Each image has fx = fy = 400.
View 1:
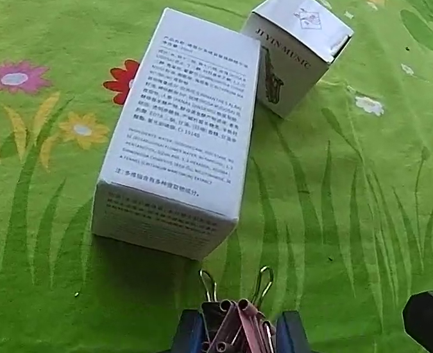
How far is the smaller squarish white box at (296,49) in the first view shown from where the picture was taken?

15.5 centimeters

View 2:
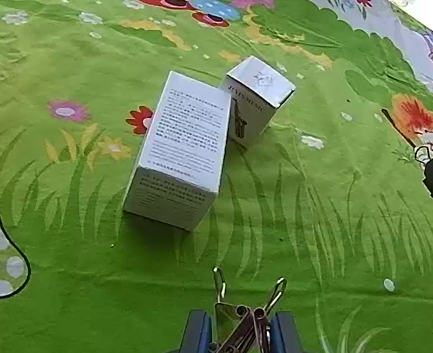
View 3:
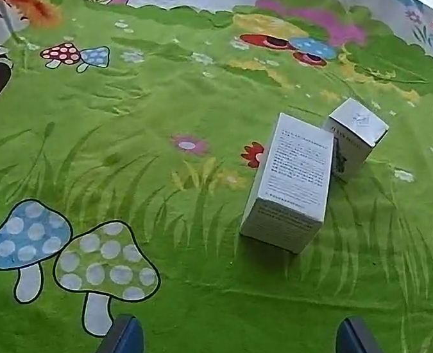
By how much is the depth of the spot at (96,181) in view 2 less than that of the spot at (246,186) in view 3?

5.9 centimeters

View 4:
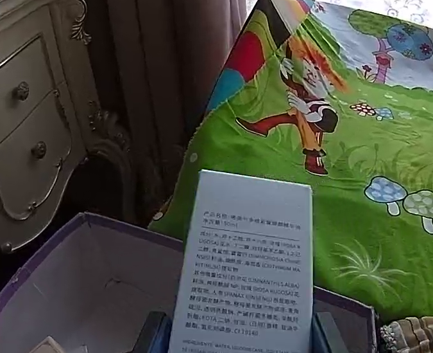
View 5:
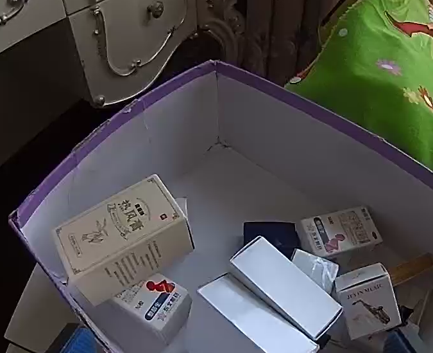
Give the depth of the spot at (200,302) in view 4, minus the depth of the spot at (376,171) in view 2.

-21.5 centimeters

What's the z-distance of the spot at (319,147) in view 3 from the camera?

25.7 centimeters

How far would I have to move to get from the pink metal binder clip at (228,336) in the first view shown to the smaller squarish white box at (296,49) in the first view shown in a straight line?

11.4 centimeters

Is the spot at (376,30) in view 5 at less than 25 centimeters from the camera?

Nope

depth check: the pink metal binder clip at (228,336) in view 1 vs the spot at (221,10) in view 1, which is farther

The spot at (221,10) in view 1

